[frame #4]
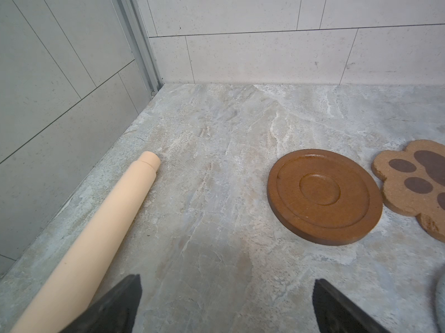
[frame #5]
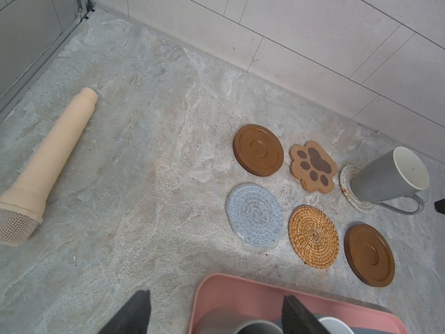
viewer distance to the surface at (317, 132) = 0.522 meters
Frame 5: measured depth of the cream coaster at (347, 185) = 0.465 meters
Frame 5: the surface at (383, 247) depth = 0.418 meters
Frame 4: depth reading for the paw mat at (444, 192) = 0.175 meters
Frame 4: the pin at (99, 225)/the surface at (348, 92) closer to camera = the pin at (99, 225)
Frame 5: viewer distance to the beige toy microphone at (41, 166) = 0.257 meters
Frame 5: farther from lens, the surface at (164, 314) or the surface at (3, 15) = the surface at (3, 15)
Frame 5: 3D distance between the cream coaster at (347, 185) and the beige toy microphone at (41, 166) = 0.553 meters
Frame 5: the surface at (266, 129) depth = 0.452 meters
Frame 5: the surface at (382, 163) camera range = 0.399 meters
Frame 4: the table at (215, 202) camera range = 0.209 meters
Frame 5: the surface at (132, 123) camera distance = 0.366 meters
